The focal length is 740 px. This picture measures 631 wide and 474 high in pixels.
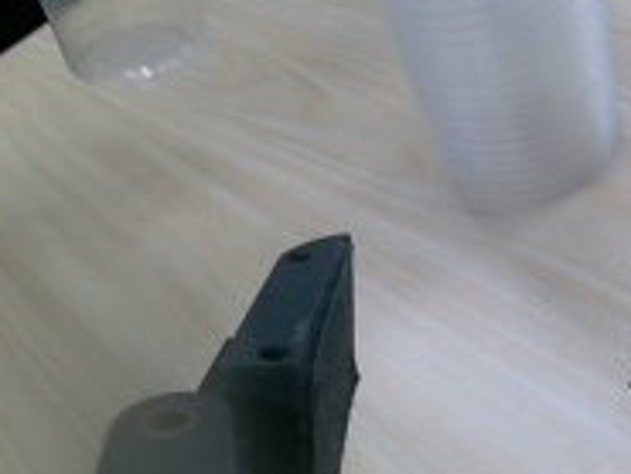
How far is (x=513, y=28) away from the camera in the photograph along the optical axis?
0.699ft

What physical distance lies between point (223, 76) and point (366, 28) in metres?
0.082

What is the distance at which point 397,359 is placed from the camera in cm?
24.2

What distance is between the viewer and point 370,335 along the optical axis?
0.834ft

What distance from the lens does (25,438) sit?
0.289 m

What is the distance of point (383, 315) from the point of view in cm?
25.8

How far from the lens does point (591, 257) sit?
237 mm

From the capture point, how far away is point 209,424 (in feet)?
0.226

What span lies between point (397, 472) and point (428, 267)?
7.7 centimetres

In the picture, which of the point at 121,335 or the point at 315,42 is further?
the point at 315,42

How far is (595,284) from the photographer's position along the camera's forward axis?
0.229 metres

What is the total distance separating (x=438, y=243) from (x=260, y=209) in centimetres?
8.7

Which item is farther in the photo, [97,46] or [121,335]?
[121,335]

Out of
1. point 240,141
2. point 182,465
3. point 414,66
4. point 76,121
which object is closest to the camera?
point 182,465

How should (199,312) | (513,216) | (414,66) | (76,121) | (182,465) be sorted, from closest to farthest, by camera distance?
(182,465), (414,66), (513,216), (199,312), (76,121)

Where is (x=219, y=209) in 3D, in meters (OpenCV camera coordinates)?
(-0.040, -0.012, 0.334)

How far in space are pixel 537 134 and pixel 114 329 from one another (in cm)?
18.1

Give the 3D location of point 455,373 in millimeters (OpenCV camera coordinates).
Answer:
(44, 43, 230)

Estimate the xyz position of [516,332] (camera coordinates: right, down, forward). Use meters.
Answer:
(0.064, 0.031, 0.230)

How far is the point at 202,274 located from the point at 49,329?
0.069 meters

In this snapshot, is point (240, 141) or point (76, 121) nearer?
point (240, 141)

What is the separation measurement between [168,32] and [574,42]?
0.130 metres

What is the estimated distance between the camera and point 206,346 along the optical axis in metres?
0.283
